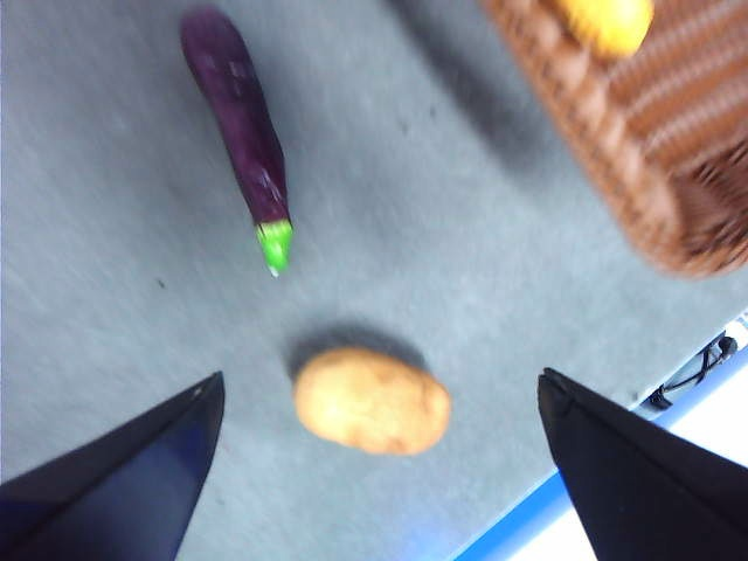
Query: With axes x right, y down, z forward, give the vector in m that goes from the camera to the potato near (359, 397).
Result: -0.013, 0.064, 0.290
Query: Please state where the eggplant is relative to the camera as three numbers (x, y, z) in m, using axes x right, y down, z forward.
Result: -0.100, -0.140, 0.318
